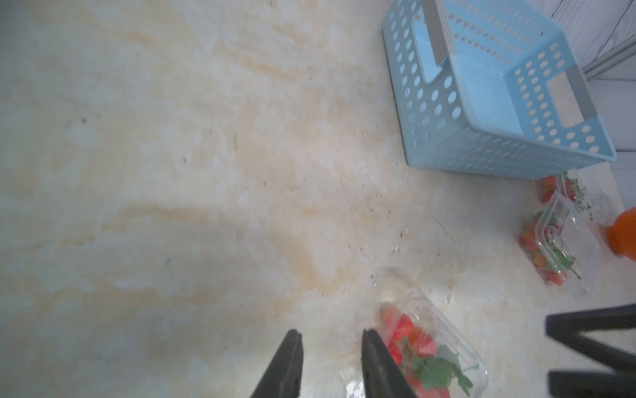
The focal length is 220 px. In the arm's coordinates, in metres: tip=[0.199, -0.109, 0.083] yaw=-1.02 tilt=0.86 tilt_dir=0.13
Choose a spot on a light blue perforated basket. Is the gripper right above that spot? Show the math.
Light blue perforated basket: pixel (491, 89)
Where the gripper would land: (279, 311)
Gap right in the picture ≈ 0.324 m
Gap up in the picture ≈ 0.290 m
Picture right, in the arm's axes = (cos(yaw), sin(yaw)) = (cos(-1.02), sin(-1.02)) = (0.523, -0.852)
Picture up, in the arm's axes = (-sin(yaw), cos(yaw)) = (0.852, 0.523)
Move = gap right × picture right + gap up × picture up = 0.324 × (0.523, -0.852) + 0.290 × (0.852, 0.523) = (0.417, -0.124) m
Target = tip + move = (0.199, -0.109) + (0.417, -0.124) = (0.616, -0.233) m
Distance to move = √(0.417² + (-0.124)²) = 0.435 m
Lined up (within 0.02 m)? 0.435 ≥ 0.02, so no
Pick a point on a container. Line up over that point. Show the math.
Container: pixel (559, 243)
Where the gripper would land: (279, 311)
Gap right in the picture ≈ 0.382 m
Gap up in the picture ≈ 0.061 m
Picture right, in the arm's axes = (cos(yaw), sin(yaw)) = (cos(-1.02), sin(-1.02)) = (0.523, -0.852)
Picture up, in the arm's axes = (-sin(yaw), cos(yaw)) = (0.852, 0.523)
Move = gap right × picture right + gap up × picture up = 0.382 × (0.523, -0.852) + 0.061 × (0.852, 0.523) = (0.252, -0.294) m
Target = tip + move = (0.199, -0.109) + (0.252, -0.294) = (0.451, -0.403) m
Distance to move = √(0.252² + (-0.294)²) = 0.387 m
Already lined up (within 0.02 m)? 0.387 ≥ 0.02, so no
